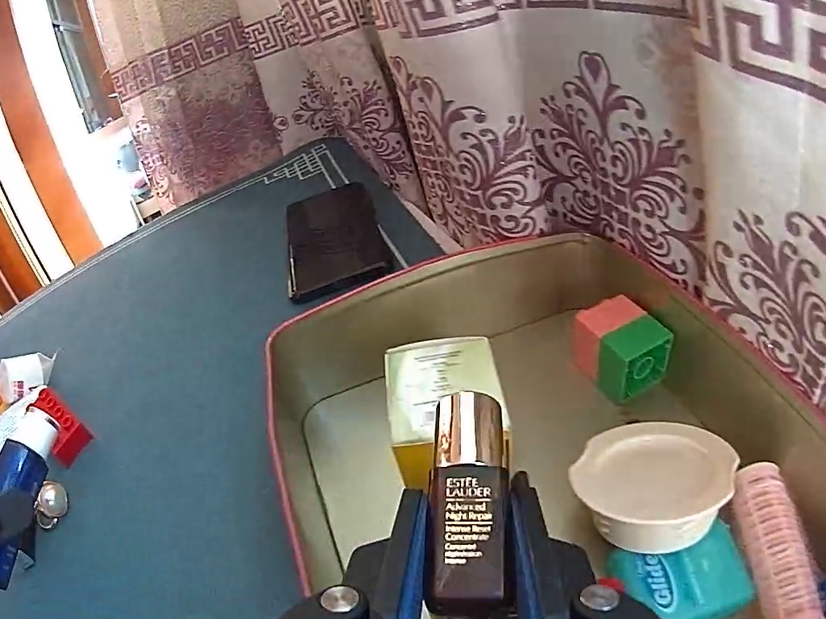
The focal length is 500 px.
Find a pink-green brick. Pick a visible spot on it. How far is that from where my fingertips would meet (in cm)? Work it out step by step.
Where the fingertips would meet: at (470, 516), depth ≈ 12.9 cm
Pink-green brick: at (625, 348), depth ≈ 21.8 cm
Forward = object depth − fingertip depth = 21.8 − 12.9 = 8.9 cm
Right of the fingertips ≈ 7.1 cm
Down from the fingertips ≈ -5.0 cm
Distance = √(forward² + right² + down²) = √(8.9² + 7.1² + (-5.0)²) = 12.4 cm
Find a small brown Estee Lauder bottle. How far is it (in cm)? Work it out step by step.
Location: (468, 513)
Edge pixels: (429, 506), (507, 509)
Span in the image = √((507 − 429)² + (509 − 506)²) = 78 px
Actual span ≈ 1.8 cm
Depth = focal length × actual span / span in the image = 500 × 1.8 / 78 = 11.5 cm
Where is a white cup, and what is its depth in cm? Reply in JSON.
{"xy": [653, 481], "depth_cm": 18.0}
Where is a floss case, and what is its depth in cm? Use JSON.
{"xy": [686, 578], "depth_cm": 15.5}
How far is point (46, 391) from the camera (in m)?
0.273
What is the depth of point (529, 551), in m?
0.093
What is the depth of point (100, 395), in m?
0.309
